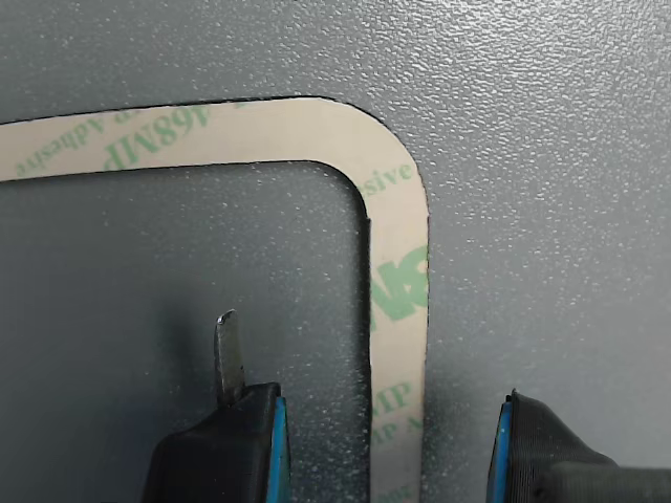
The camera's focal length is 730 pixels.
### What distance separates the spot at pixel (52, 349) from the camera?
~14.2 centimeters.

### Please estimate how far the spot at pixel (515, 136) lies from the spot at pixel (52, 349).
~10.4 centimeters.

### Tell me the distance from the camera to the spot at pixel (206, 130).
~12.6 centimeters.

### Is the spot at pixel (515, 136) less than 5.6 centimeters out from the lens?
No.

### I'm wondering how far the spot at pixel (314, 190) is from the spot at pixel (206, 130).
~2.3 centimeters.

